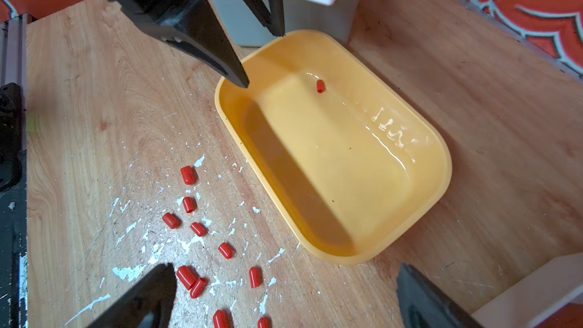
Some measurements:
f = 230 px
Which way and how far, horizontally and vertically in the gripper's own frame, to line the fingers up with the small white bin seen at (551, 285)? It's 20 centimeters right and 8 centimeters down in the gripper's frame.
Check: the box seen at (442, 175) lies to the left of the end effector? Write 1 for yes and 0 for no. 0
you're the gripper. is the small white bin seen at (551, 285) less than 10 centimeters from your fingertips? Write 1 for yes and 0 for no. 0
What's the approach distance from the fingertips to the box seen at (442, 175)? Roughly 11 centimeters ahead of the tips.
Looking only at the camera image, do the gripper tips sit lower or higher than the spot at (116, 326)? In the camera image, the gripper tips appear higher than the spot at (116, 326).
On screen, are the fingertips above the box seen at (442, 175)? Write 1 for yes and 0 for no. 0.
